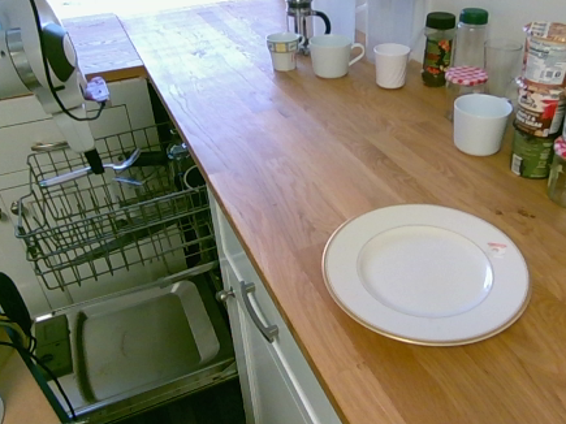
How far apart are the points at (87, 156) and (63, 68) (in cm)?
24.5
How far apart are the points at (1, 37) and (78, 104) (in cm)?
15.4
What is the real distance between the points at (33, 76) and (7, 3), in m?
0.12
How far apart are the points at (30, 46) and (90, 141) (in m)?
0.19
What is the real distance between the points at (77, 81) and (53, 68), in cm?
10.8
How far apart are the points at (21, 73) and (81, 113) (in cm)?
12.2
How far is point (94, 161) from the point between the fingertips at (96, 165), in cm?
2.1
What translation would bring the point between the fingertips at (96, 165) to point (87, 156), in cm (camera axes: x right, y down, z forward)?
-0.1, -1.7, -3.4
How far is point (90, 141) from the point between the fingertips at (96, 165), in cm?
14.8
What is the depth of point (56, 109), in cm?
83.7
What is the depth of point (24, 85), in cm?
76.1
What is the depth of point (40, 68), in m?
0.75
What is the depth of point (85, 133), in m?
0.87
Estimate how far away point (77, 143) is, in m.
0.87
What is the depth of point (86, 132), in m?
0.87
